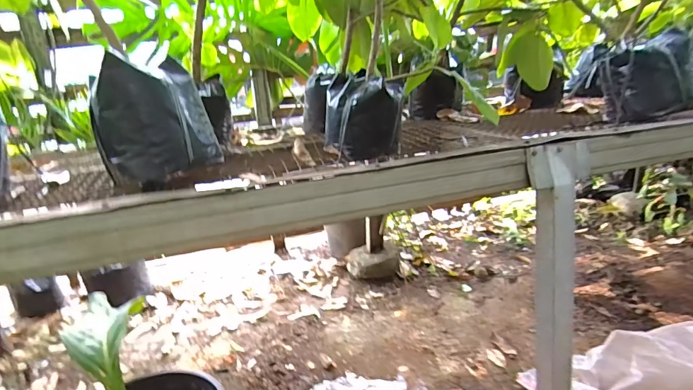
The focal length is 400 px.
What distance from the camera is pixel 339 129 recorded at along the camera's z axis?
783mm

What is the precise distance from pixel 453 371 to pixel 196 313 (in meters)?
0.971

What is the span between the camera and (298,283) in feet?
5.606

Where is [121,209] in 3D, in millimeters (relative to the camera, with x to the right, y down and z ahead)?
(-313, 21, 531)

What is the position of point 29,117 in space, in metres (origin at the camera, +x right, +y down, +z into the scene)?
(-1.212, -0.294, 1.441)

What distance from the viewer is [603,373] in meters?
1.035

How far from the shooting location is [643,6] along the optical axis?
1.392m

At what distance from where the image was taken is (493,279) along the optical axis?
1.610 m

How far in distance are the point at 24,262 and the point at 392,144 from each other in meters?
0.635

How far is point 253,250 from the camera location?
2042 mm

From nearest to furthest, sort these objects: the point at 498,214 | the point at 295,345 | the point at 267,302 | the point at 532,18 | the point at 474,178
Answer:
the point at 474,178, the point at 532,18, the point at 295,345, the point at 267,302, the point at 498,214

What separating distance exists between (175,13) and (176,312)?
1.107m

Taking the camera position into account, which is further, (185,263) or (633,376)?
(185,263)

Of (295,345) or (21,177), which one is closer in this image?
(21,177)

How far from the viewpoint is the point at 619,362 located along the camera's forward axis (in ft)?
3.330

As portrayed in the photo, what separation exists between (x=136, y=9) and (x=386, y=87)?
97.2 centimetres

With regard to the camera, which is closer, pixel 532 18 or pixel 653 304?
pixel 532 18

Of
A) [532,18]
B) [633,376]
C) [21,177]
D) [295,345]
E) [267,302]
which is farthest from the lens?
[267,302]

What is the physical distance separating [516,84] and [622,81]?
38.9 cm

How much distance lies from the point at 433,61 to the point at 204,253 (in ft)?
5.556

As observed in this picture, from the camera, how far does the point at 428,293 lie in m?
1.594

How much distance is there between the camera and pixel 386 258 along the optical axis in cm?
167.6

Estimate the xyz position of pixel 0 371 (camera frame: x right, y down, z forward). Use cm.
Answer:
(-104.9, 53.5, 114.0)
